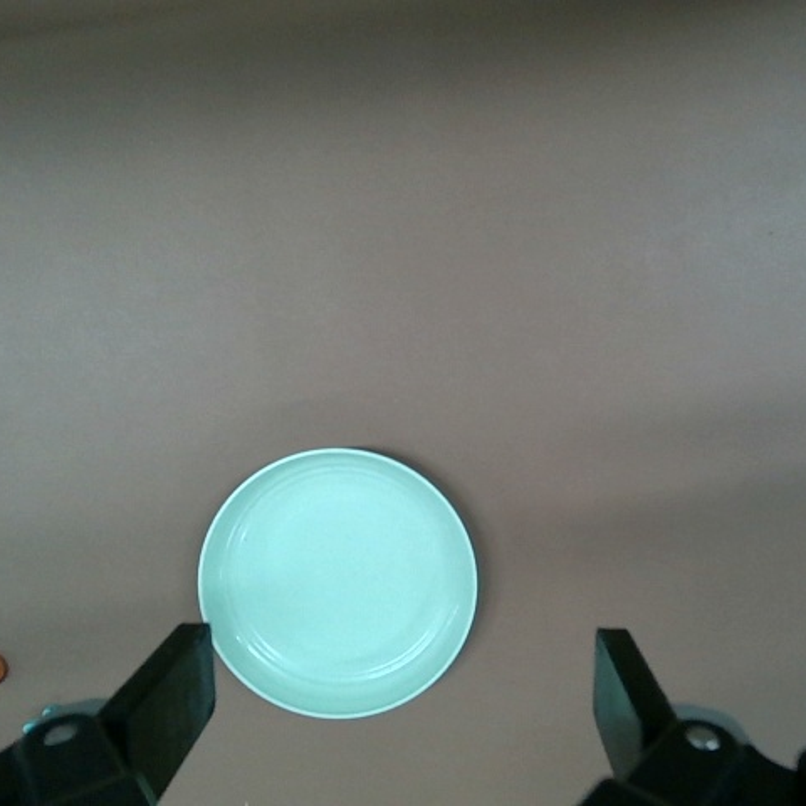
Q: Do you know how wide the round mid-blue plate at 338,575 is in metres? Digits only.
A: 0.198
